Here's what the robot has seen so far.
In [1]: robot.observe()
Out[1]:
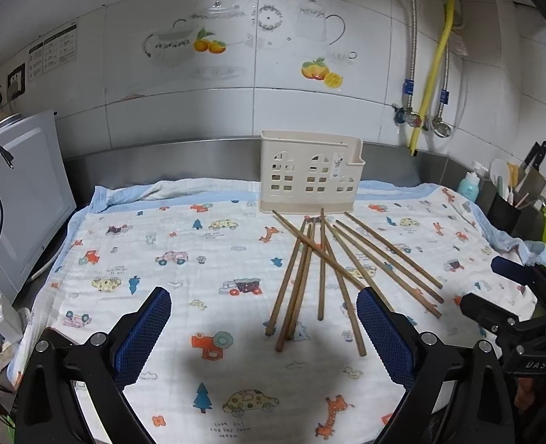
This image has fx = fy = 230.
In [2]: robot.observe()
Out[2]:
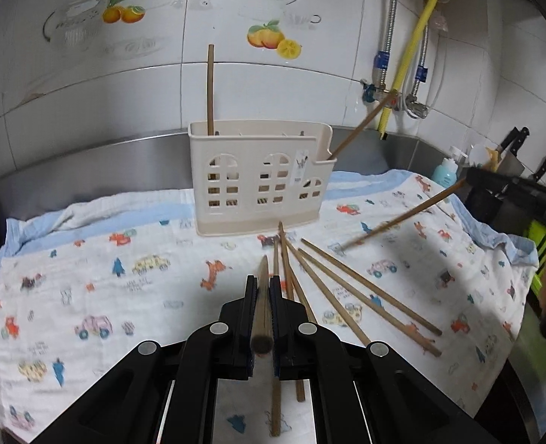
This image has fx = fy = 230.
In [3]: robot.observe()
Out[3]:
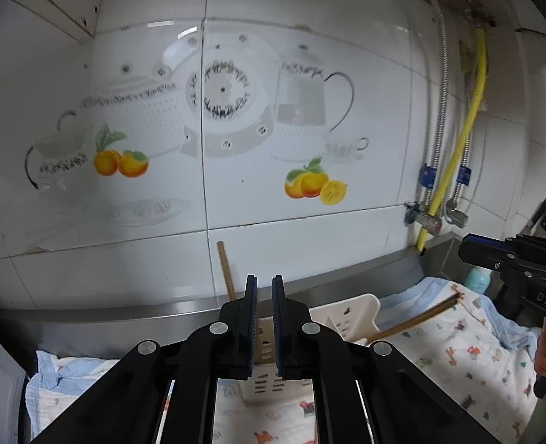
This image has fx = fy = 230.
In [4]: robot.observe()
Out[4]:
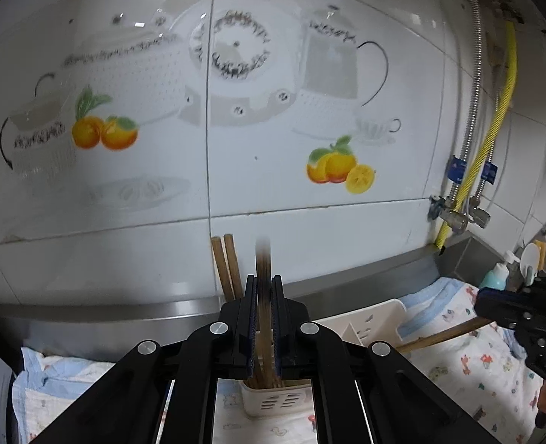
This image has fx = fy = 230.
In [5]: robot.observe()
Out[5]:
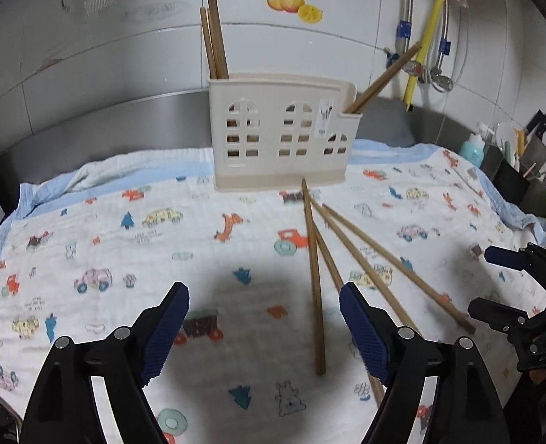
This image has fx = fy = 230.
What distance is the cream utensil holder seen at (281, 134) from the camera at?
roughly 0.257 m
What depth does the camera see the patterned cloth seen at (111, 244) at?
roughly 0.212 m
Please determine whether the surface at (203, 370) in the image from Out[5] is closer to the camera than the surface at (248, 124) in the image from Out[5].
yes
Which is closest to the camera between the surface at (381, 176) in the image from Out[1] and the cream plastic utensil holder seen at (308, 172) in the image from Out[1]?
the cream plastic utensil holder seen at (308, 172) in the image from Out[1]
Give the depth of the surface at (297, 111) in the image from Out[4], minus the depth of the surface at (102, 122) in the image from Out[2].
-0.061 m
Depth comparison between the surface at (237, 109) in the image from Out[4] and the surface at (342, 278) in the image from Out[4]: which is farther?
the surface at (342, 278) in the image from Out[4]
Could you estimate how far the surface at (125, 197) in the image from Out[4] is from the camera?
roughly 0.183 m
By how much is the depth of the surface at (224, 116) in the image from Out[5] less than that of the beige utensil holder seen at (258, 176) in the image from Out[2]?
0.045 m
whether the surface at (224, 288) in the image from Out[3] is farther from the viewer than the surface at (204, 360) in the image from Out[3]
yes
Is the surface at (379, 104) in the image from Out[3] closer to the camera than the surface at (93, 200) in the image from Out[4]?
no
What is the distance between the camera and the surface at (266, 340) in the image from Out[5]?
roughly 0.162 m
